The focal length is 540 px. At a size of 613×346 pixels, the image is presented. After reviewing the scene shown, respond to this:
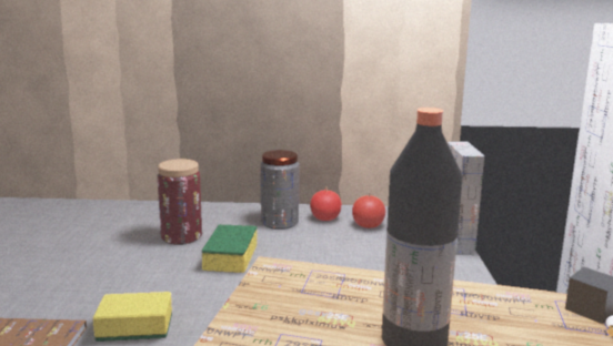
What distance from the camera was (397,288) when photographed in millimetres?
680

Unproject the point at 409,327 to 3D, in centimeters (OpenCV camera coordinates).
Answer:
(12.8, 19.3, 68.4)

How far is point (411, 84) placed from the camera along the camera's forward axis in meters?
1.131

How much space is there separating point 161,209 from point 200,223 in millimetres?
78

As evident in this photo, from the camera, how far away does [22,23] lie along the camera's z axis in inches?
44.03

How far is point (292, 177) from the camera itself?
1052 millimetres

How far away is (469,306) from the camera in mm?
814

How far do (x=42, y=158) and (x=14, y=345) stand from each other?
2.033ft

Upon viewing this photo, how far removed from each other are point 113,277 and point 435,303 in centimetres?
51.8

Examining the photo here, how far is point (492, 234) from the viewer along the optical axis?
2.675m

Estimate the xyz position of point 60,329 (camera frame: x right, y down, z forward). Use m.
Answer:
(-0.327, 0.208, 0.721)

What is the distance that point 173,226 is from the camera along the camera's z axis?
98.8 centimetres

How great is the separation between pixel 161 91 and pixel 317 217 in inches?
16.98

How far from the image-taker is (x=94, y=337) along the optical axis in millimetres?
717

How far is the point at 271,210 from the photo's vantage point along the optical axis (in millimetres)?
1064

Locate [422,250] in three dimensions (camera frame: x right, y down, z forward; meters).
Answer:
(0.138, 0.092, 0.649)
